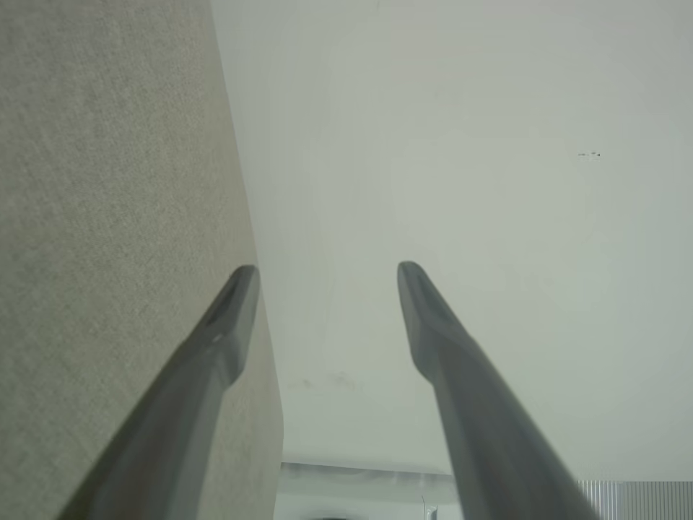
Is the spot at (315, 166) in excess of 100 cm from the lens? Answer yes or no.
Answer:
No
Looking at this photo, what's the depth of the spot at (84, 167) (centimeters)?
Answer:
Approximately 15.3 cm
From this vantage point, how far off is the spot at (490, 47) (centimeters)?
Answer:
Approximately 46.9 cm
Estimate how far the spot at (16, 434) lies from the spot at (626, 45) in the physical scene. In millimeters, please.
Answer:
Approximately 696 mm
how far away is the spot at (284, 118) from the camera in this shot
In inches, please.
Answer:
Approximately 21.1 in
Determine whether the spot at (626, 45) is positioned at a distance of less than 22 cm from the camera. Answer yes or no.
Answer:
No
